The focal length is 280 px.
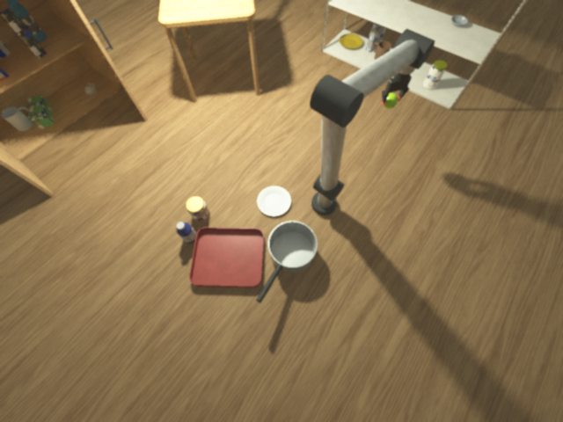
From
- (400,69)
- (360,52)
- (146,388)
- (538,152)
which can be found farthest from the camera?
(360,52)

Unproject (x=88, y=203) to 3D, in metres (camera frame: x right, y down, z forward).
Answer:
(-0.950, -0.037, 1.362)

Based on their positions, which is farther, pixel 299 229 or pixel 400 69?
pixel 299 229

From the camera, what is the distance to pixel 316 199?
4.309 ft

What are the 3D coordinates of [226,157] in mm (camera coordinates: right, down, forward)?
(-292, -283, 1471)

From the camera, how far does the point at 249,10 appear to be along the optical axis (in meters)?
1.266

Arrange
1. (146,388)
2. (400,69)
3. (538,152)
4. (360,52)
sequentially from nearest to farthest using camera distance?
(400,69) → (146,388) → (538,152) → (360,52)

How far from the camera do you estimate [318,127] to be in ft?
5.092

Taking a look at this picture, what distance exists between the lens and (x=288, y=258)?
4.006ft

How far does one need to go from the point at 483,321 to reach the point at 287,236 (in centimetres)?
85.6

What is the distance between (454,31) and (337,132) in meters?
1.244

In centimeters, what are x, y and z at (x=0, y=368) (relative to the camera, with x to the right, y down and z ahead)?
(-106.8, 60.0, 105.2)

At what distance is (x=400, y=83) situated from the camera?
104.6cm

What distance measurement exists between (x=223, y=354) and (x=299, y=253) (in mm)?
502

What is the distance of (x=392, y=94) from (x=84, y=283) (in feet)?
4.977

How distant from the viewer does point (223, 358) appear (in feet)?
3.466

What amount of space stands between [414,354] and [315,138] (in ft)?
3.613

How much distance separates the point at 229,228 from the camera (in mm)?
1255

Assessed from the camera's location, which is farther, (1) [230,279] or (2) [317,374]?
(1) [230,279]

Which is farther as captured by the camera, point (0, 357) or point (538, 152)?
point (538, 152)

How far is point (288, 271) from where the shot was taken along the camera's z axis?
3.811 feet

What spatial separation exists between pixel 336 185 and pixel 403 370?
0.740 meters

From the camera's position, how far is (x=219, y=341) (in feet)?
3.550
